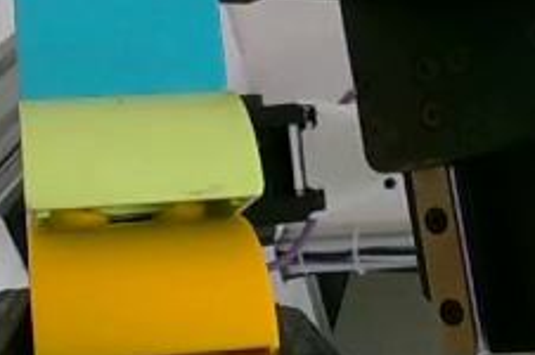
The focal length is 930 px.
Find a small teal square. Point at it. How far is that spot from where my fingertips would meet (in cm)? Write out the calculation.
Where the fingertips would meet: pixel (151, 321), depth: about 14.9 cm
Small teal square: pixel (138, 36), depth: about 14.0 cm
Forward = object depth - fingertip depth = 14.0 - 14.9 = -0.9 cm
Right of the fingertips: about -0.2 cm
Down from the fingertips: about -4.4 cm
Total distance = sqrt(forward^2 + right^2 + down^2) = sqrt((-0.9)^2 + (-0.2)^2 + (-4.4)^2) = 4.5 cm
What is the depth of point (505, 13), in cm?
17.6
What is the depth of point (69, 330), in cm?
12.1
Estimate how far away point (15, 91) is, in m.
0.579
